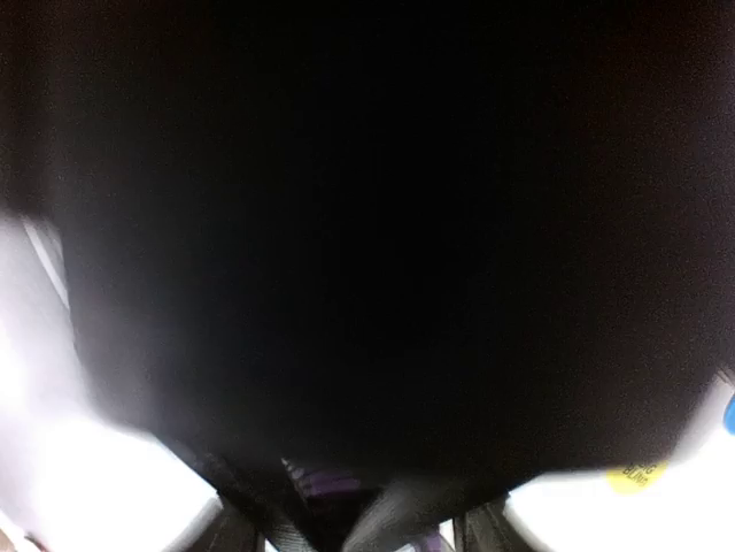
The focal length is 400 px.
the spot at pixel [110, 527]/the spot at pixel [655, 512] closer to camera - the spot at pixel [655, 512]
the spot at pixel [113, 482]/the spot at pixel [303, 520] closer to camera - the spot at pixel [303, 520]
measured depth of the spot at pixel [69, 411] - 22 centimeters
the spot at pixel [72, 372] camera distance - 21 centimeters
